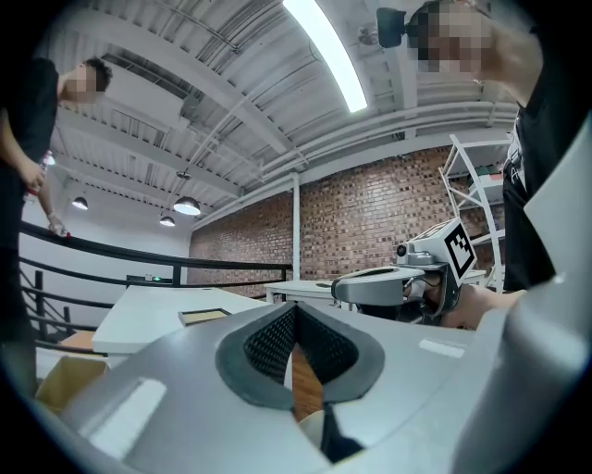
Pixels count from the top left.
| distance from camera to the spot at pixel (362, 118) | 6 feet |
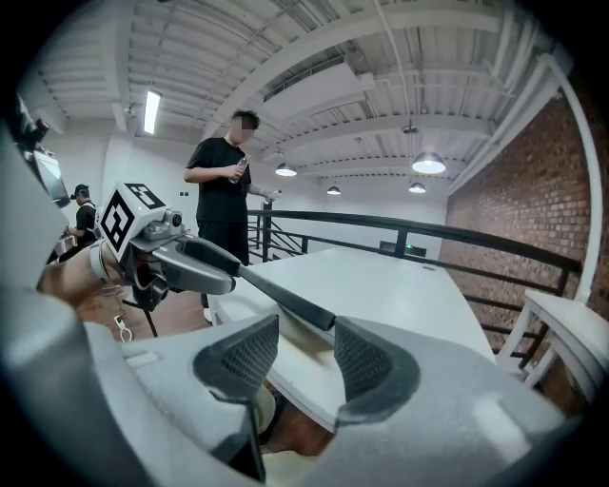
| distance from camera to the spot at pixel (408, 165) | 11 feet |
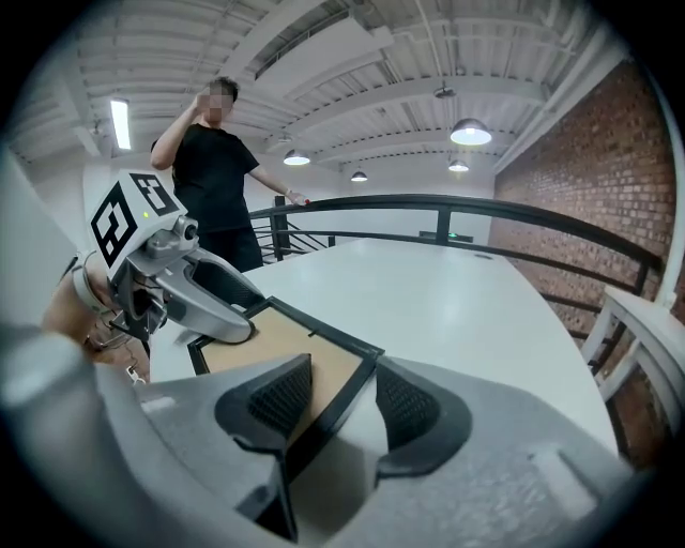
| distance from camera to the spot at pixel (393, 169) | 16 feet |
